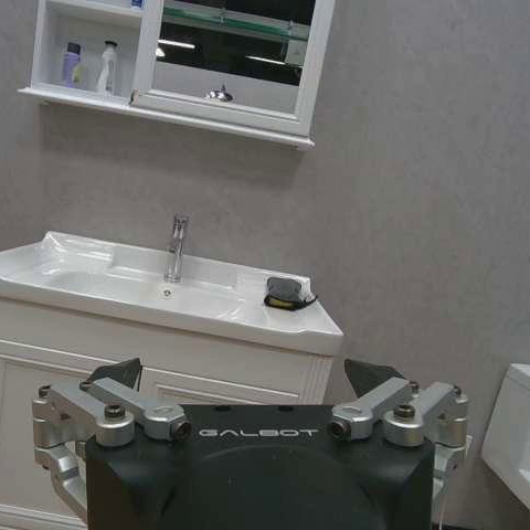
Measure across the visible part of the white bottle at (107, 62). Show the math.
Physical span ~ 13.4 cm
Endpoints: (107, 41), (107, 94)
Span in pixels = 94 - 41 = 53 px
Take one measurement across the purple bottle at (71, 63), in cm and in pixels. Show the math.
Physical span ~ 11.1 cm
Endpoints: (71, 42), (71, 86)
Span in pixels = 86 - 42 = 44 px
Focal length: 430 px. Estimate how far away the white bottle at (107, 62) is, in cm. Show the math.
Depth = focal length * physical span / span in pixels = 430 * 13.4 / 53 = 108.7 cm
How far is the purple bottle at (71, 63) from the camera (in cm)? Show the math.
Depth = focal length * physical span / span in pixels = 430 * 11.1 / 44 = 108.5 cm
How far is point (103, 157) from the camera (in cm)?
114.6
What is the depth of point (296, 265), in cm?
118.9
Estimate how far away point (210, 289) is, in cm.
117.3
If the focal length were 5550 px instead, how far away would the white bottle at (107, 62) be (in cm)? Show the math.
Depth = focal length * physical span / span in pixels = 5550 * 13.4 / 53 = 1403.2 cm
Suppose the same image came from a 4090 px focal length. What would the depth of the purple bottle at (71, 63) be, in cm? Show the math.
Depth = focal length * physical span / span in pixels = 4090 * 11.1 / 44 = 1031.8 cm
